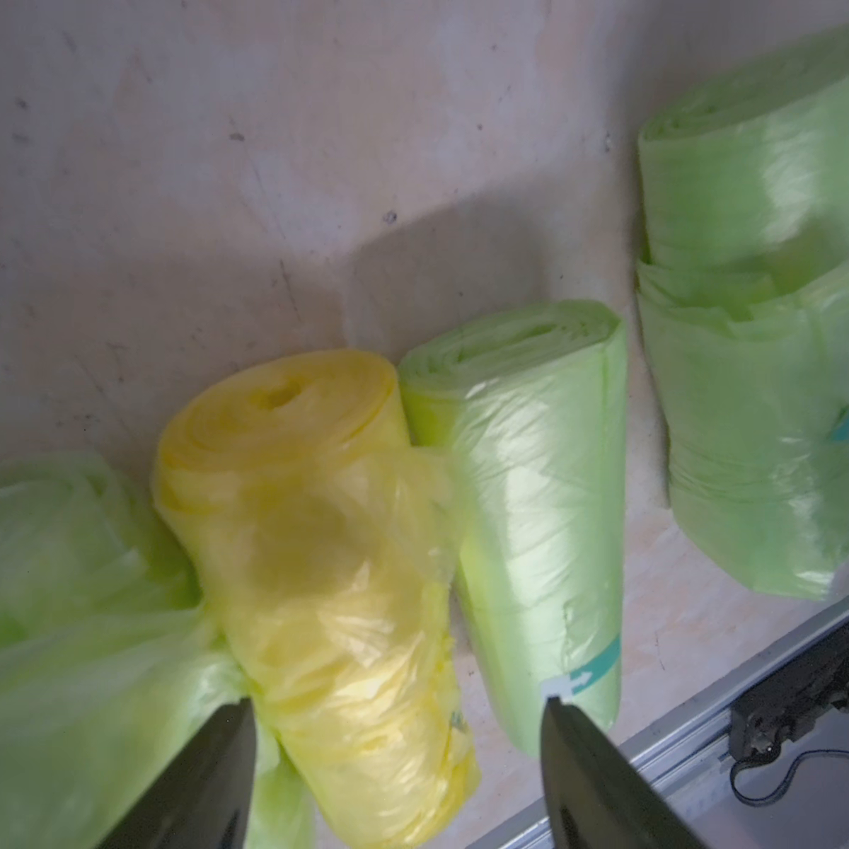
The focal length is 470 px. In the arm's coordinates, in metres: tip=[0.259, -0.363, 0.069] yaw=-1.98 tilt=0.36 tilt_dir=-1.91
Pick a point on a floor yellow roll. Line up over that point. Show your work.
Floor yellow roll: at (330, 573)
Where the gripper would land: (377, 697)
Offset right in the image ~ -0.008 m
Offset up in the image ~ 0.028 m
Image right, in the arm's axes = (cos(yaw), sin(yaw)) = (cos(-1.98), sin(-1.98)) = (-0.398, -0.917)
Image up, in the arm's axes = (-sin(yaw), cos(yaw)) = (0.917, -0.398)
Move = offset right * image right + offset up * image up = -0.008 * (-0.398, -0.917) + 0.028 * (0.917, -0.398) = (0.029, -0.004) m
Goal = tip + move = (0.259, -0.363) + (0.029, -0.004) = (0.288, -0.367) m
Length of the move = sqrt(0.029**2 + (-0.004)**2) = 0.029 m
Lined up to begin with (within 0.02 m)? 0.029 >= 0.02, so no
